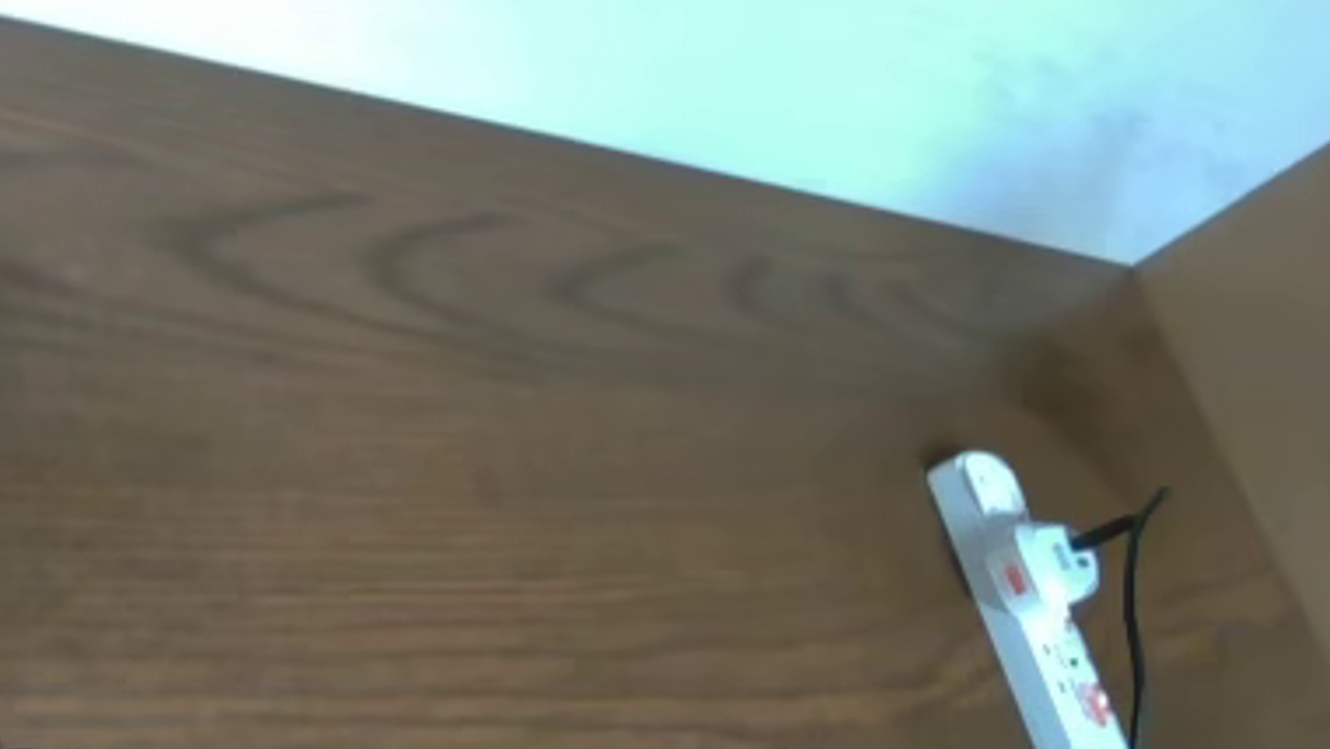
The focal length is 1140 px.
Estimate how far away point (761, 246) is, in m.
0.728
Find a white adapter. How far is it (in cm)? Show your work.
Position in the image: (1030, 575)
Edge pixels: (991, 634), (1085, 596)
Apparent span = sqrt((1085 - 991)^2 + (634 - 596)^2) = 101 px
Actual span ≈ 5.7 cm
Distance from the camera = focal length * actual span / apparent span = 1140 * 5.7 / 101 = 64.3 cm
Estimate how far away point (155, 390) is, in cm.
44.0
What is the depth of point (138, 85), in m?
0.503
